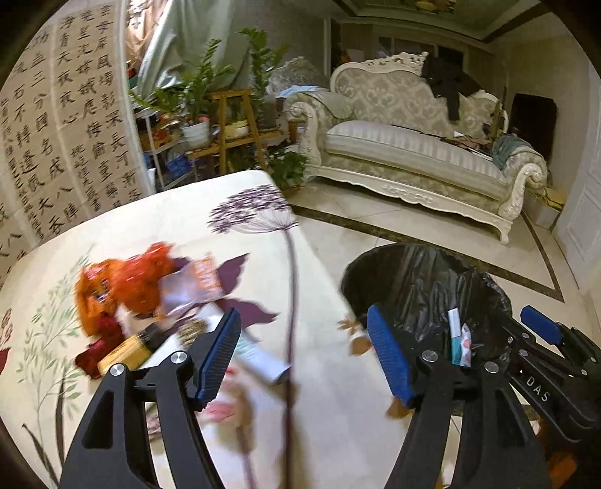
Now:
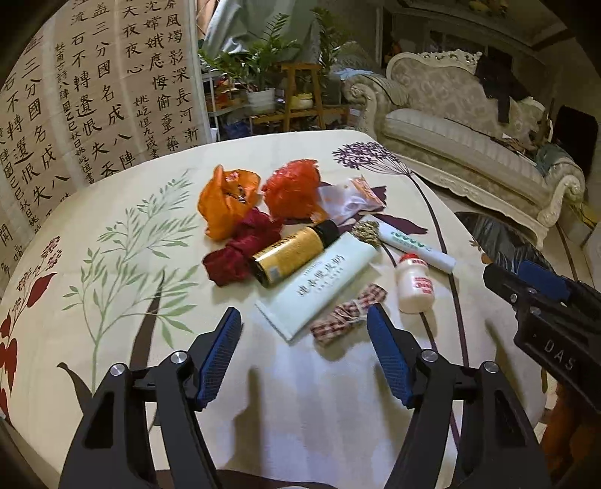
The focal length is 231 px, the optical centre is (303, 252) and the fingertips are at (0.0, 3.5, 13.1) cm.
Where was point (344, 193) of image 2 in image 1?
[184, 282]
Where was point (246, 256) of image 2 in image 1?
[96, 360]
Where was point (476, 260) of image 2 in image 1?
[338, 352]
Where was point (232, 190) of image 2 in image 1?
[97, 287]
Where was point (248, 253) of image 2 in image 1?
[97, 358]
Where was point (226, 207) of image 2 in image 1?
[87, 310]
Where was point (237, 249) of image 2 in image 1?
[91, 354]
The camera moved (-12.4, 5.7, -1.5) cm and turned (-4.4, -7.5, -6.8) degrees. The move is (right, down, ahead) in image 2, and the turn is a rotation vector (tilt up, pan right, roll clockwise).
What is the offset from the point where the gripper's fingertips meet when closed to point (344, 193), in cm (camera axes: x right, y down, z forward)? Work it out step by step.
Match in image 1: (184, 282)
Lens distortion: too large to triangulate
Depth: about 21.5 cm
Right of the camera: about 4.0 cm
Down from the camera: about -5.7 cm
From the fingertips = (right, down, depth) - fingertips = (4.0, -5.7, 21.5) - (0.0, 3.5, 13.1) = (4.0, -9.2, 8.4) cm
Is that point where the fingertips would close? no
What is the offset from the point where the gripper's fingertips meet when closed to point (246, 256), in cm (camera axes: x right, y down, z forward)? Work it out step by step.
Match in image 1: (96, 360)
Lens distortion: too large to triangulate
Depth: about 16.2 cm
Right of the camera = (x - centre x) * depth / focal length = (246 - 303) * 16.2 / 231 = -4.0 cm
Down from the camera = (y - centre y) * depth / focal length = (256 - 252) * 16.2 / 231 = 0.3 cm
From the fingertips = (right, down, depth) - fingertips = (-4.0, 0.3, 16.2) - (0.0, 3.5, 13.1) = (-4.0, -3.2, 3.1) cm
Is that point where the fingertips would close? no
